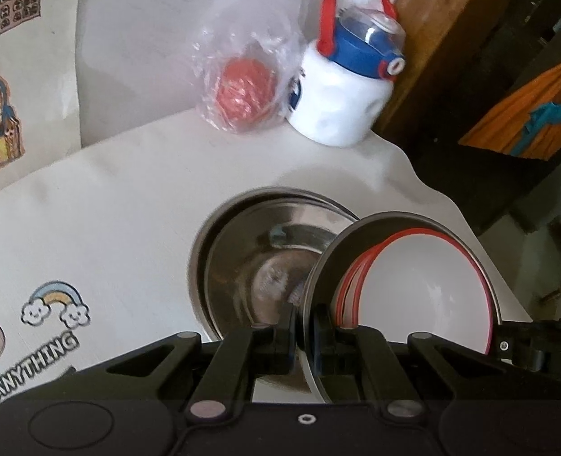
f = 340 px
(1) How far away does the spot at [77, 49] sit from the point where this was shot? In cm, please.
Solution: 21cm
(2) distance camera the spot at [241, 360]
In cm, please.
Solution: 8cm
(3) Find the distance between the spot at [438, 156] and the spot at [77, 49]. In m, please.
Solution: 0.71m
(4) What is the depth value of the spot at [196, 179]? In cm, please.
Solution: 30cm
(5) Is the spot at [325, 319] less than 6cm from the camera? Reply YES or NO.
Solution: NO
